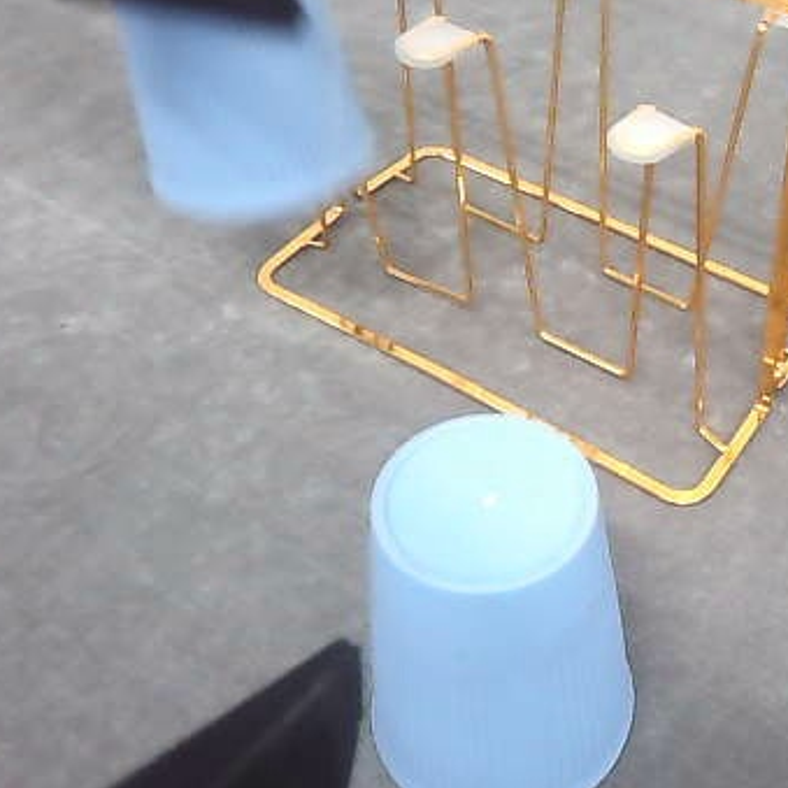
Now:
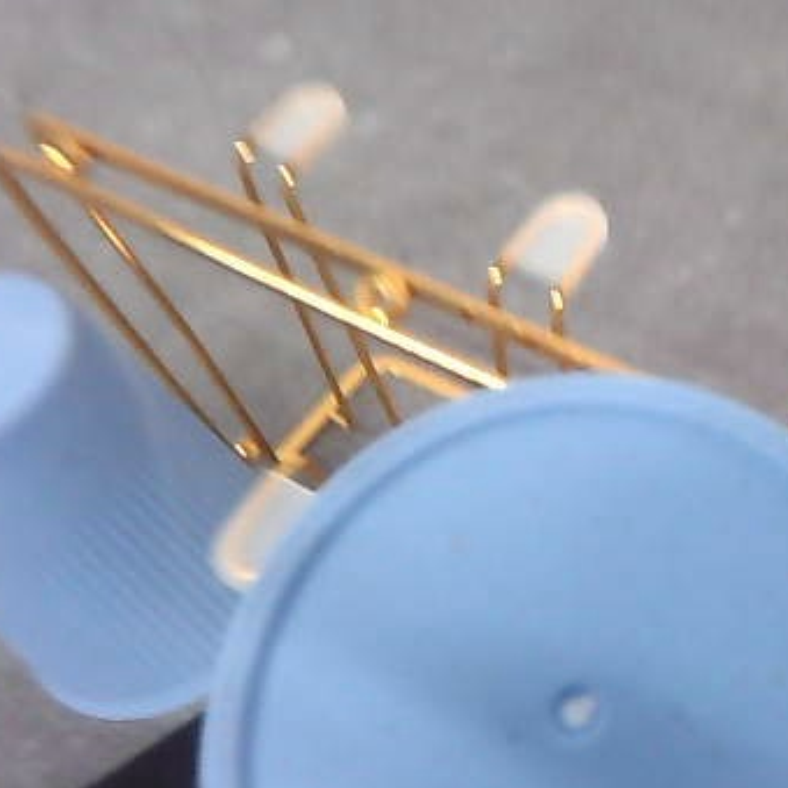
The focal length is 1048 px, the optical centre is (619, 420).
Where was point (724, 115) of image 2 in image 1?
[706, 33]
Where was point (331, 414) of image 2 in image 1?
[397, 171]
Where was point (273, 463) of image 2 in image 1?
[352, 194]
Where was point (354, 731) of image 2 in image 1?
moved
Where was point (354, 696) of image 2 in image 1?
moved
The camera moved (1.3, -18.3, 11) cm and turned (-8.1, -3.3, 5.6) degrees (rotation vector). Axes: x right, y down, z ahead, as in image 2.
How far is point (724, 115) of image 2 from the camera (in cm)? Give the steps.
In image 1: (706, 33)
Lens distortion: small
Without the rotation = (706, 33) rotated by (8.1, 3.3, -5.6) degrees = (726, -159)
Disparity in y = -159 - 115 = -274 px
Pixels from centre = -159 - 420 = -579 px
Depth = (focal length * move down - pixels from centre * move ahead) / disparity = (1048 * (-18.3) - (-579) * 11) / (-274) = (-19178.4 - (-6369)) / (-274) = -12809.4 / (-274) = 46.7 cm
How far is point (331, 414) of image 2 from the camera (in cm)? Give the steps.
In image 1: (397, 171)
Lens distortion: small
Without the rotation = (397, 171) rotated by (8.1, 3.3, -5.6) degrees = (420, 33)
Disparity in y = 33 - 414 = -381 px
Pixels from centre = 33 - 420 = -387 px
Depth = (focal length * move down - pixels from centre * move ahead) / disparity = (1048 * (-18.3) - (-387) * 11) / (-381) = (-19178.4 - (-4257)) / (-381) = -14921.4 / (-381) = 39.2 cm
